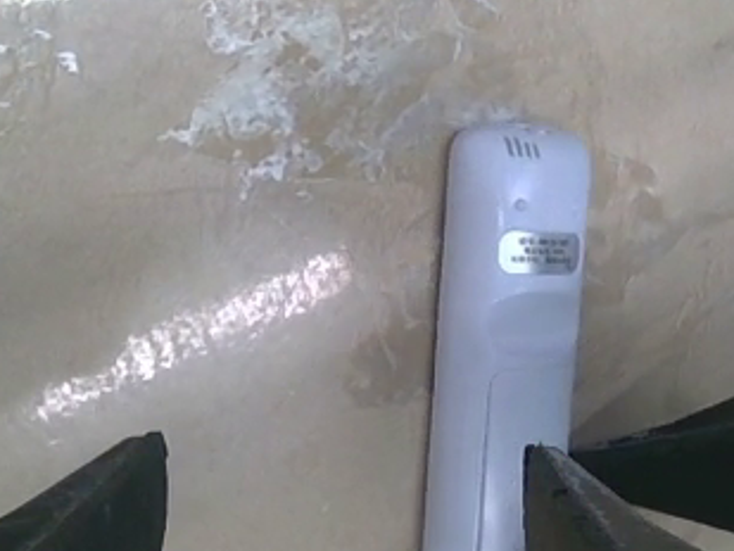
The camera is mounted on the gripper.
1. Roughly how much farther back than the point at (481, 504) is the point at (580, 433) (mm)?
It's 41 mm deeper.
2. Camera distance of the point at (22, 426) (mm)?
226 mm, roughly.
3. How far back from the lens is the point at (428, 62) (mm)?
Estimated at 262 mm.
4. If you stretched a string from the point at (481, 504) straight to the point at (67, 376), how long would it be (mm)?
roughly 120 mm
